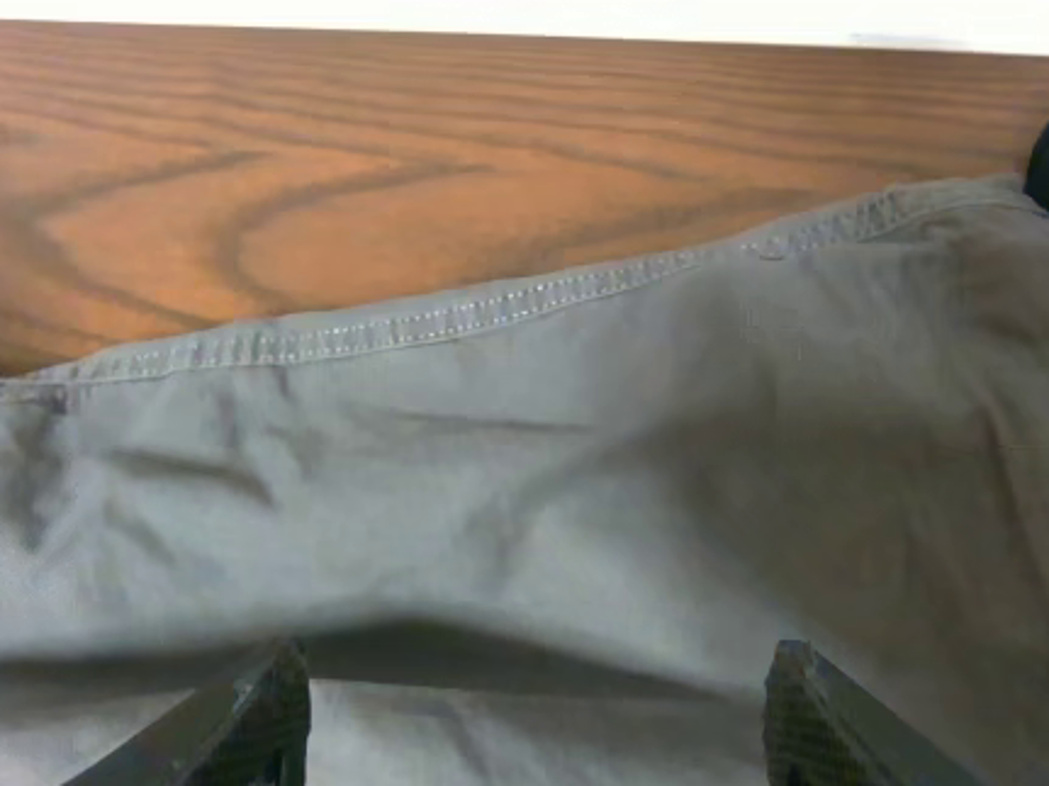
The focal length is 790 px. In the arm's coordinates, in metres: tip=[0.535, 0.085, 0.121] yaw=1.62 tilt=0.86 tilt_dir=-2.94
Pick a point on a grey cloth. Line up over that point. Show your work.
Grey cloth: pixel (553, 485)
Spot straight below the gripper: (617, 734)
Offset right in the image ≈ -0.017 m
Offset up in the image ≈ 0.069 m
Image right, in the arm's axes = (cos(yaw), sin(yaw)) = (cos(1.62), sin(1.62)) = (-0.049, 0.999)
Image up, in the arm's axes = (-sin(yaw), cos(yaw)) = (-0.999, -0.049)
Move = offset right × image right + offset up × image up = -0.017 × (-0.049, 0.999) + 0.069 × (-0.999, -0.049) = (-0.068, -0.020) m
Goal = tip + move = (0.535, 0.085) + (-0.068, -0.020) = (0.467, 0.065) m
Distance to move = √((-0.068)² + (-0.020)²) = 0.071 m
Lined up to begin with (within 0.02 m)? 0.071 ≥ 0.02, so no
